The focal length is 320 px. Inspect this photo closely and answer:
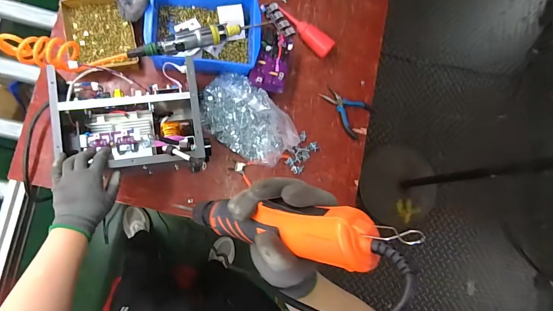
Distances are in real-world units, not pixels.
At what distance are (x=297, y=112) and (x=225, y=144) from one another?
0.684ft

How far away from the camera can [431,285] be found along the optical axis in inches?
69.36

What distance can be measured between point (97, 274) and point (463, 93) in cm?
196.8

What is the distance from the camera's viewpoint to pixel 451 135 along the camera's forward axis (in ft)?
5.811

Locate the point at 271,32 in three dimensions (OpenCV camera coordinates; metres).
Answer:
(-0.017, -0.288, 0.773)

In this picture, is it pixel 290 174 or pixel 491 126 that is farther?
pixel 491 126

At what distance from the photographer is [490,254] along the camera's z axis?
178.8cm

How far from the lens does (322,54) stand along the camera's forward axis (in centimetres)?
84.4

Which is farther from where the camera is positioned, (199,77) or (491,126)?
(491,126)

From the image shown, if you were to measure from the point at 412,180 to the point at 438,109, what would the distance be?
1.469 ft

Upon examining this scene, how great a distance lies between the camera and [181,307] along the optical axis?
0.568m

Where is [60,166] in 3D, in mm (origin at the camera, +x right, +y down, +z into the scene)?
(-380, 18, 515)

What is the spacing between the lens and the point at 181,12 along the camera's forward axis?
2.578 ft

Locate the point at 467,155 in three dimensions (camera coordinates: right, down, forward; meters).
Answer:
(0.932, 0.006, 1.715)

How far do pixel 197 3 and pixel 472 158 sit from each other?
4.957ft

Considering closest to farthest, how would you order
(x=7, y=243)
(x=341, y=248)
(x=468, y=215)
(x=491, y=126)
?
1. (x=341, y=248)
2. (x=7, y=243)
3. (x=491, y=126)
4. (x=468, y=215)

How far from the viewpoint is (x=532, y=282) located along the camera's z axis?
180.3 centimetres

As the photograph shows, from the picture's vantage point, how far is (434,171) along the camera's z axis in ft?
6.189

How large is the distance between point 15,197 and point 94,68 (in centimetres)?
38.3

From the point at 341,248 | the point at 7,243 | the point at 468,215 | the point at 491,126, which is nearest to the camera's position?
the point at 341,248

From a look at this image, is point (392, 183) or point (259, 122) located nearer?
point (259, 122)

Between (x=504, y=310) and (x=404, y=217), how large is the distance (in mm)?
741

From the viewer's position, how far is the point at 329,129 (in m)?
0.843
